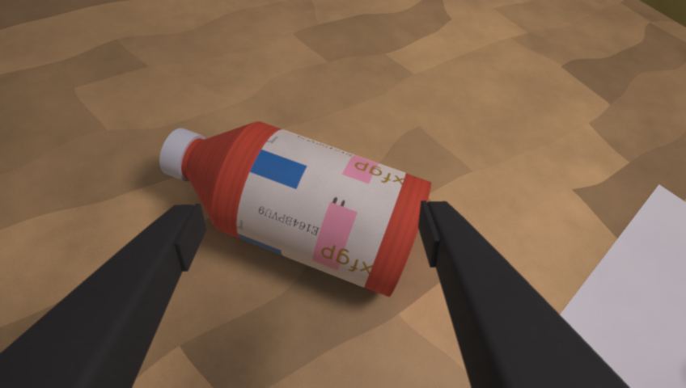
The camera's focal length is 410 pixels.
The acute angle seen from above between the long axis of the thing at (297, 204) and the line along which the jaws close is 21 degrees.
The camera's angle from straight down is 36 degrees.
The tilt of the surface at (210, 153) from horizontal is 41 degrees.
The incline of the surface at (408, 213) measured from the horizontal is 12 degrees.
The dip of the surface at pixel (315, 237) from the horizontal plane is 61 degrees.
